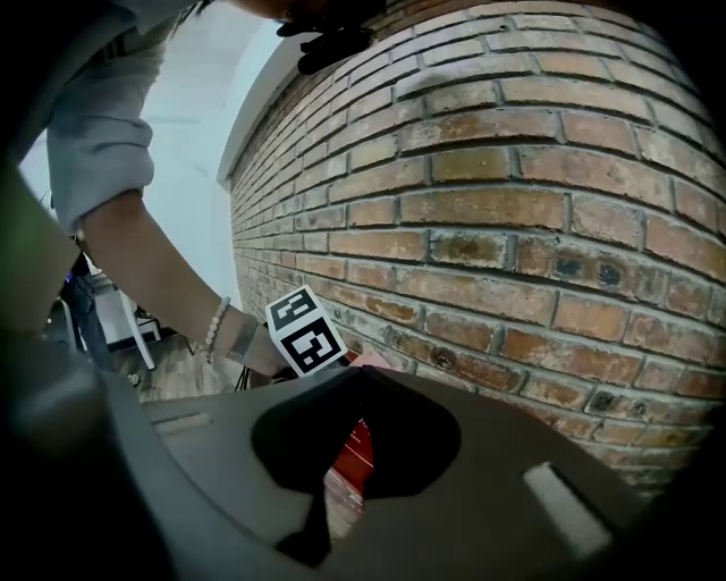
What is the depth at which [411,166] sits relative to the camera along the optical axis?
236 millimetres

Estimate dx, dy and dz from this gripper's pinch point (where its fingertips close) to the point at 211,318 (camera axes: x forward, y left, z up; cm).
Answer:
(3.4, 15.0, 2.0)

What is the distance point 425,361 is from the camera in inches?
11.35

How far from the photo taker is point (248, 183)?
0.81 metres

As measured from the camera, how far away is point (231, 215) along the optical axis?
1.27m

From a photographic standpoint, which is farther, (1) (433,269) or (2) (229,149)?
(2) (229,149)

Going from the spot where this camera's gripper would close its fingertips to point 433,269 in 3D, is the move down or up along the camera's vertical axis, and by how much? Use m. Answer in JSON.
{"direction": "up", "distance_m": 0.079}

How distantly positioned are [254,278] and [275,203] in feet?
1.84

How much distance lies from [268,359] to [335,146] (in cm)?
43.9

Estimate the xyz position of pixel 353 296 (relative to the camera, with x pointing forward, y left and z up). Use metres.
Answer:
(0.383, 0.024, -0.024)

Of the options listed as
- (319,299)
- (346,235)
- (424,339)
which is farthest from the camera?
(319,299)

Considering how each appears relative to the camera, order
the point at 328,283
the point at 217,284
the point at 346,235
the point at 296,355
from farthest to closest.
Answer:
the point at 217,284 → the point at 328,283 → the point at 346,235 → the point at 296,355

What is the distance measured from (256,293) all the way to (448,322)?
1.08 metres

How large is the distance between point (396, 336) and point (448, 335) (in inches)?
4.09

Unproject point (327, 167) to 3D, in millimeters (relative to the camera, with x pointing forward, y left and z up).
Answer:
(359, 89, 286)

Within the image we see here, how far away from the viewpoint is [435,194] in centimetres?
22.4

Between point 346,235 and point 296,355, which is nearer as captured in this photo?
point 296,355

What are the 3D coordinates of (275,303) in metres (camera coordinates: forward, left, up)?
(0.205, 0.114, -0.022)

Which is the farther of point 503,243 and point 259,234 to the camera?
point 259,234

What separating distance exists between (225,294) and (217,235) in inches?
22.53

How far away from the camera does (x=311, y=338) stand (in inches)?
6.87

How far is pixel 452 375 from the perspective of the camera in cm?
25.7

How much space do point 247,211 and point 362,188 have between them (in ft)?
3.04

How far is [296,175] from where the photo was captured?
453 millimetres

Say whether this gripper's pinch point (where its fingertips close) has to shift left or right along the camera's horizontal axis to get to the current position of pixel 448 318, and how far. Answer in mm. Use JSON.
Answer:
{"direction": "right", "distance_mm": 139}

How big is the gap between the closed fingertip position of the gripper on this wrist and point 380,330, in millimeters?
248

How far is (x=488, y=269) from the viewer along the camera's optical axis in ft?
0.65
